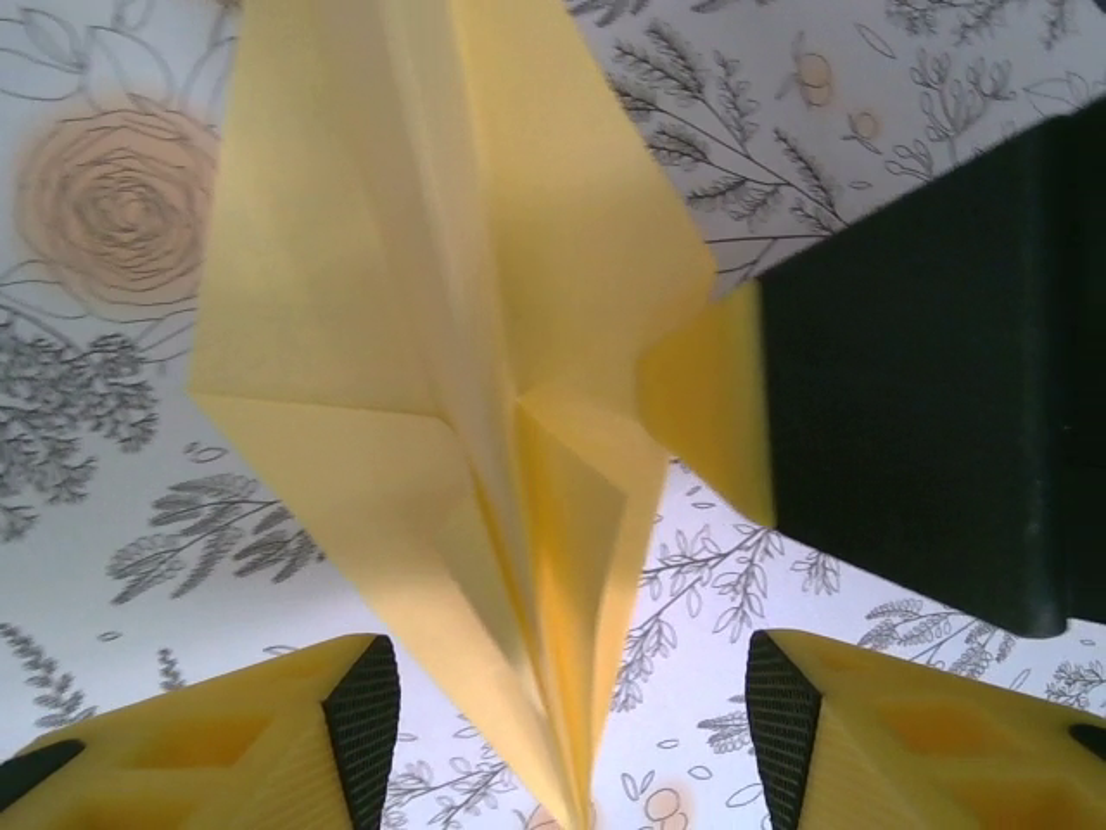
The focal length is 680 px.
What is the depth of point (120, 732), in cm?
6.5
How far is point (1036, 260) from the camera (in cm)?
7.2
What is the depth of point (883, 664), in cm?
7.6
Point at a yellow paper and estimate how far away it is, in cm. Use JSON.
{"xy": [455, 251], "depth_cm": 14.4}
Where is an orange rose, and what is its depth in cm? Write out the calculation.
Pixel: (113, 206)
Edge pixels: (96, 314), (127, 109)
Span in the image = sqrt((127 - 96)^2 + (314 - 109)^2) = 207 px
Physical span: about 4.1 cm
Depth = focal length * physical span / span in the image = 680 * 4.1 / 207 = 13.5 cm
